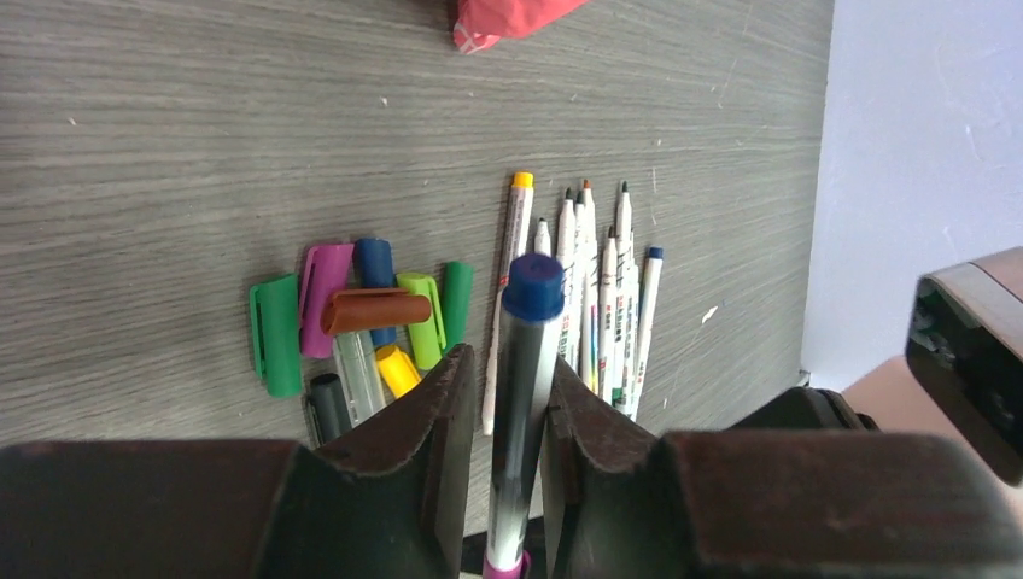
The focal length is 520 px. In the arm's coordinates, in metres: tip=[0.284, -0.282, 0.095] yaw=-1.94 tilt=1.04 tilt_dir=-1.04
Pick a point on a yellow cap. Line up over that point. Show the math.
Yellow cap: pixel (399, 373)
Spot straight below the gripper: (387, 328)
Gap right in the image ≈ 0.013 m
Gap up in the image ≈ -0.022 m
Image right, in the arm's axes = (cos(yaw), sin(yaw)) = (cos(-1.94), sin(-1.94)) = (-0.361, -0.933)
Image up, in the arm's axes = (-sin(yaw), cos(yaw)) = (0.933, -0.361)
Move = gap right · image right + gap up · image up = 0.013 · (-0.361, -0.933) + (-0.022) · (0.933, -0.361) = (-0.025, -0.004) m
Target = tip + move = (0.284, -0.282) + (-0.025, -0.004) = (0.259, -0.286) m
Length of the move = √((-0.025)² + (-0.004)²) = 0.025 m
Lined up before the move (within 0.02 m)? 0.025 ≥ 0.02, so no
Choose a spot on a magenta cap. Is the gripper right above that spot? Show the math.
Magenta cap: pixel (328, 258)
Spot straight below the gripper: (387, 328)
Gap right in the image ≈ -0.017 m
Gap up in the image ≈ 0.025 m
Image right, in the arm's axes = (cos(yaw), sin(yaw)) = (cos(-1.94), sin(-1.94)) = (-0.361, -0.933)
Image up, in the arm's axes = (-sin(yaw), cos(yaw)) = (0.933, -0.361)
Move = gap right · image right + gap up · image up = -0.017 · (-0.361, -0.933) + 0.025 · (0.933, -0.361) = (0.029, 0.007) m
Target = tip + move = (0.284, -0.282) + (0.029, 0.007) = (0.313, -0.275) m
Length of the move = √(0.029² + 0.007²) = 0.030 m
Lined up (within 0.02 m)? 0.030 ≥ 0.02, so no
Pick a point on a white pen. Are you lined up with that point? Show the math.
White pen: pixel (520, 208)
Spot straight below the gripper: (387, 328)
Gap right in the image ≈ 0.081 m
Gap up in the image ≈ 0.045 m
Image right, in the arm's axes = (cos(yaw), sin(yaw)) = (cos(-1.94), sin(-1.94)) = (-0.361, -0.933)
Image up, in the arm's axes = (-sin(yaw), cos(yaw)) = (0.933, -0.361)
Move = gap right · image right + gap up · image up = 0.081 · (-0.361, -0.933) + 0.045 · (0.933, -0.361) = (0.013, -0.092) m
Target = tip + move = (0.284, -0.282) + (0.013, -0.092) = (0.297, -0.374) m
Length of the move = √(0.013² + (-0.092)²) = 0.093 m
Lined up (within 0.02 m)? 0.093 ≥ 0.02, so no
